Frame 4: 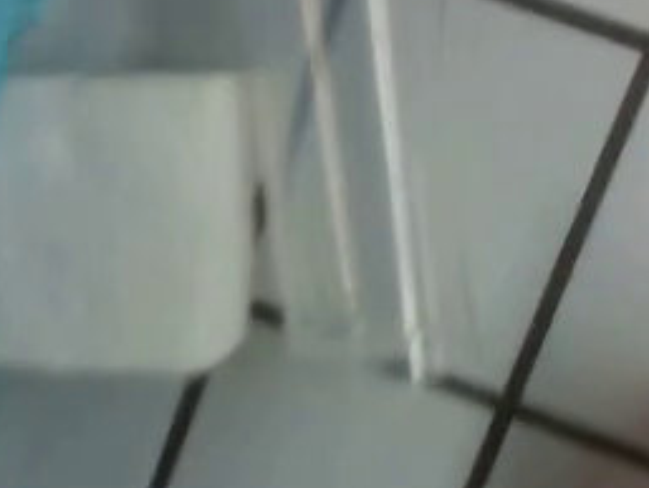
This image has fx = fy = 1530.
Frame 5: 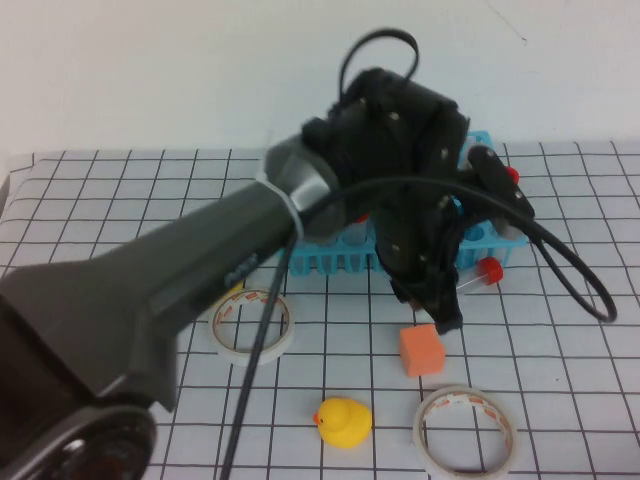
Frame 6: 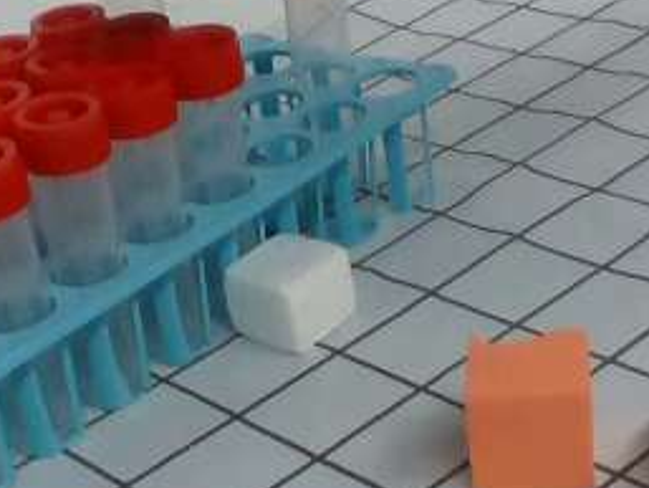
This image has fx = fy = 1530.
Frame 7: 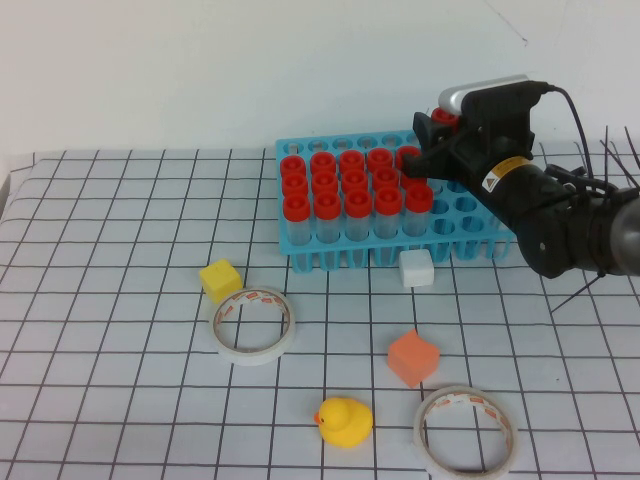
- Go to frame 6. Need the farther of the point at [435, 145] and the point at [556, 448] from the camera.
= point at [435, 145]
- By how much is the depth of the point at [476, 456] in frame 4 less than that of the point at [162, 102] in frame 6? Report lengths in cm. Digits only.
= 27.9
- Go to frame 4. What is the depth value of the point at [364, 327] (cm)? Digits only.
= 23.1
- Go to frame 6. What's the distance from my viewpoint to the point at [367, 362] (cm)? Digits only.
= 55.8
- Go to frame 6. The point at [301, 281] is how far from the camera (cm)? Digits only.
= 54.8
